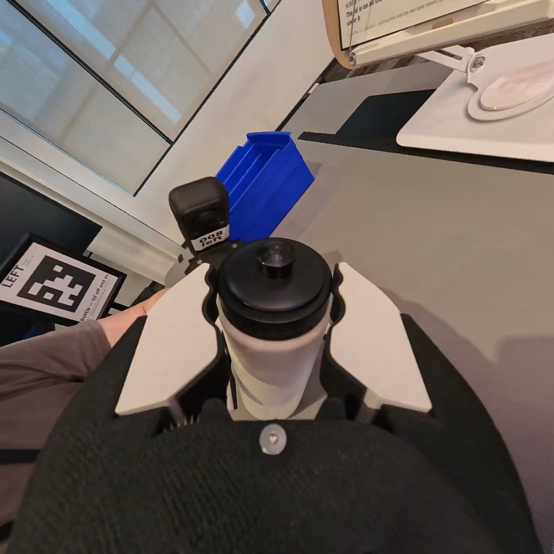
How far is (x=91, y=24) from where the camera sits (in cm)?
187.5

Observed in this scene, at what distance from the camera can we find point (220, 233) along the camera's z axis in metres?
0.225

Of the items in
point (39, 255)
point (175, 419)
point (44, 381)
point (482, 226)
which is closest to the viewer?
point (175, 419)

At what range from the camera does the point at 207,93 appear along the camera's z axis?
2.372 meters

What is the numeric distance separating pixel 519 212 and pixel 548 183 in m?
0.034

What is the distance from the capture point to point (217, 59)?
227.4cm

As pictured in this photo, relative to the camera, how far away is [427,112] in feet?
1.131

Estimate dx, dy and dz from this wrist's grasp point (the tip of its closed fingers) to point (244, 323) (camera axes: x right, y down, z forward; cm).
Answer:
(-1.5, 3.0, -2.7)

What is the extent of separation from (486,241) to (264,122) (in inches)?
117.42

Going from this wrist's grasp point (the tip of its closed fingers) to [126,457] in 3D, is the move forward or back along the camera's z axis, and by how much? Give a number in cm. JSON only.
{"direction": "back", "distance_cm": 9.7}

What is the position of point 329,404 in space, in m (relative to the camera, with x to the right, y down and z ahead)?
(0.013, 0.033, 0.060)

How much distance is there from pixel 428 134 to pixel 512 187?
146 mm

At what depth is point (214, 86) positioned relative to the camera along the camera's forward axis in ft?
7.763

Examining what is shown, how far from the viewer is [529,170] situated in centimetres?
22.9

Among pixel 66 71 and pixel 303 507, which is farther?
pixel 66 71

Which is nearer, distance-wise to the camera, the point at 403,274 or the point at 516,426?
the point at 516,426

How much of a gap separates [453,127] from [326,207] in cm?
19.0

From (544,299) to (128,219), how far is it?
297.7 cm

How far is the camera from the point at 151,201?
2.608 m

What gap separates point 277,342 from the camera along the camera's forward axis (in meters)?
0.123

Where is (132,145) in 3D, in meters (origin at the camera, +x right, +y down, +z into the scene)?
(-1.459, -1.325, 2.349)

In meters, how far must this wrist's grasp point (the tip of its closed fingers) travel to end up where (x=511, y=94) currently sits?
0.355

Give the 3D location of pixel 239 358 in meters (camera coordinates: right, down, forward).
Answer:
(-0.024, 0.052, 0.148)

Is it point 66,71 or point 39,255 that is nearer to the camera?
point 39,255

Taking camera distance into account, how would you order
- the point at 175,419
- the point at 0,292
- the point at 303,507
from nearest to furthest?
1. the point at 303,507
2. the point at 175,419
3. the point at 0,292

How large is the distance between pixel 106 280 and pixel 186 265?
429 mm

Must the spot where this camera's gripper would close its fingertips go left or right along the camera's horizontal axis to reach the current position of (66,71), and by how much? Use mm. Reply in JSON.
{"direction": "left", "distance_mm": 1757}
